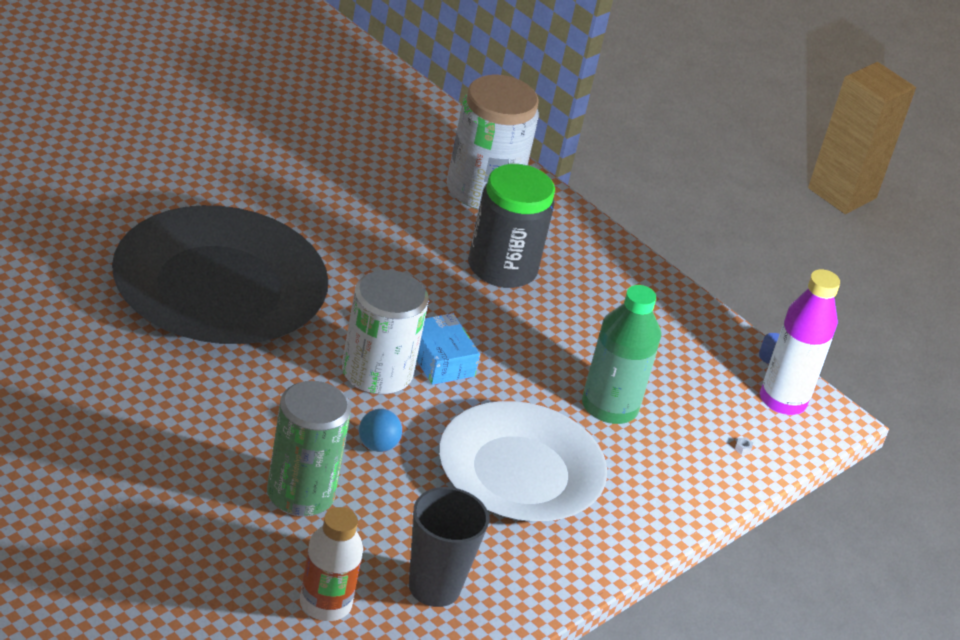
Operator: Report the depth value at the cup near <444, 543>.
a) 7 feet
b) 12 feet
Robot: a)
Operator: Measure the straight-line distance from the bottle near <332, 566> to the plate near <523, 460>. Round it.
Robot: 1 foot
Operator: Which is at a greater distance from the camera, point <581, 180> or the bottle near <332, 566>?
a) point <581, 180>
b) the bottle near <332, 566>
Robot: a)
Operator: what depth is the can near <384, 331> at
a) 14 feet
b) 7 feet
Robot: b)
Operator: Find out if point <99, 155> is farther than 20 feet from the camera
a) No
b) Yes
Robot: a)
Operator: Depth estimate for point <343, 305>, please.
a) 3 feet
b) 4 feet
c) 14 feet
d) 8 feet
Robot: d)
